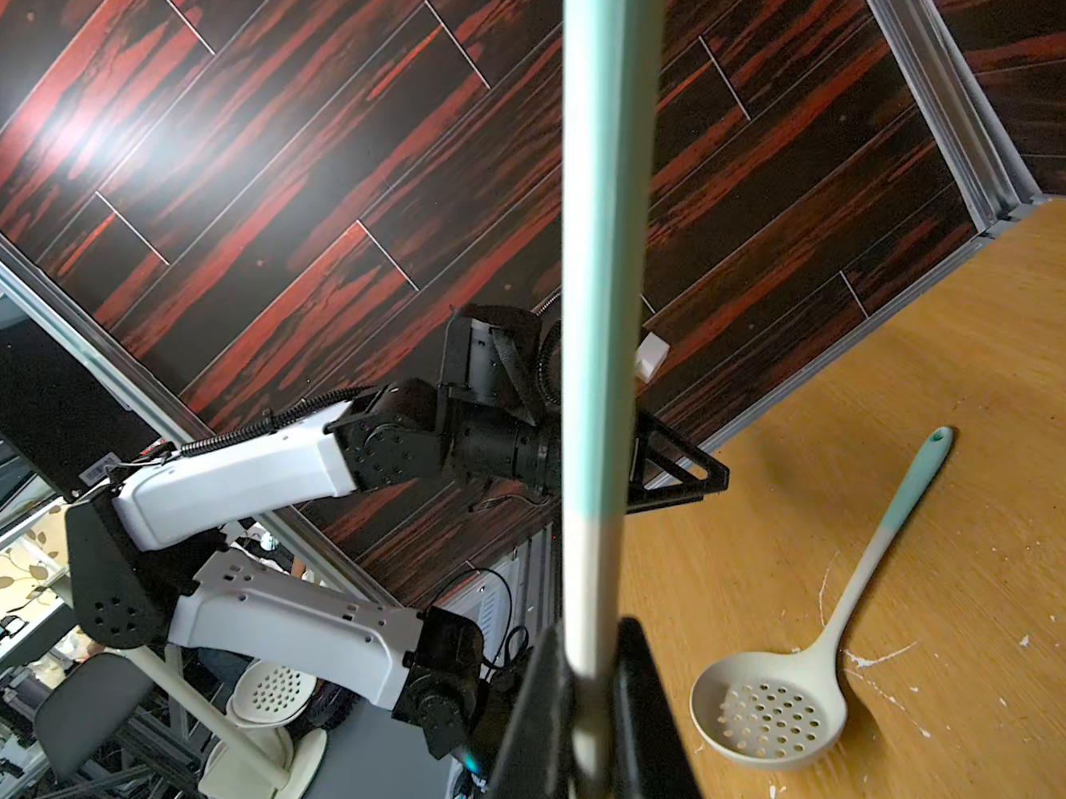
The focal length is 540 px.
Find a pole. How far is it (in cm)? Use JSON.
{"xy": [609, 22], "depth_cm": 4.6}
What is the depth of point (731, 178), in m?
0.68
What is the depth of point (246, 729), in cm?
75.4
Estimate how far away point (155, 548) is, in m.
0.41
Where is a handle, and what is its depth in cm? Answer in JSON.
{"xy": [936, 447], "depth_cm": 46.0}
